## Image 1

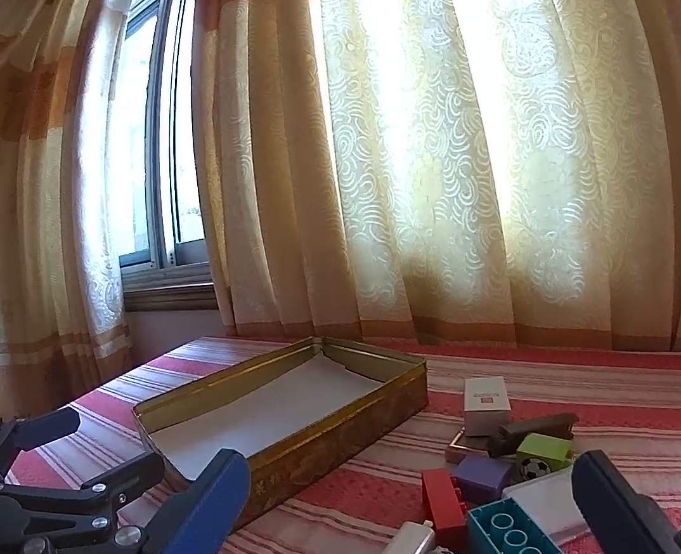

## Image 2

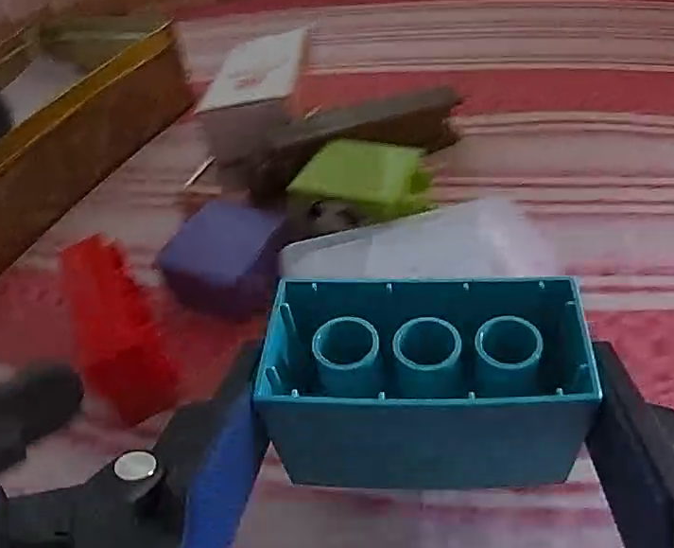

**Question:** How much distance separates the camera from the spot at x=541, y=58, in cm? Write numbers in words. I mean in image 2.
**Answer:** Thirty centimetres.

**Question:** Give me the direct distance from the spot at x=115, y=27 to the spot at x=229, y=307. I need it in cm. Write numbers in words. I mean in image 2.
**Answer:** Twenty-five centimetres.

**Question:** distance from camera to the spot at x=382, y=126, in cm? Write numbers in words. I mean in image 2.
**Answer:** Twenty-three centimetres.

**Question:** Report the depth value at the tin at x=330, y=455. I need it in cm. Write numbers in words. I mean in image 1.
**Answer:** Thirty-one centimetres.

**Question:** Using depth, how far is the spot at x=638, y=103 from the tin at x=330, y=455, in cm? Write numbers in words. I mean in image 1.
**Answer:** Fifty-nine centimetres.

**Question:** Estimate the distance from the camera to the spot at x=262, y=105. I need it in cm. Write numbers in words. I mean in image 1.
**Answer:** Sixty-five centimetres.

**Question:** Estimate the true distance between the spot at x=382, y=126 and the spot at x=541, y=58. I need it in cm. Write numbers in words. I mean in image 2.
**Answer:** Fourteen centimetres.

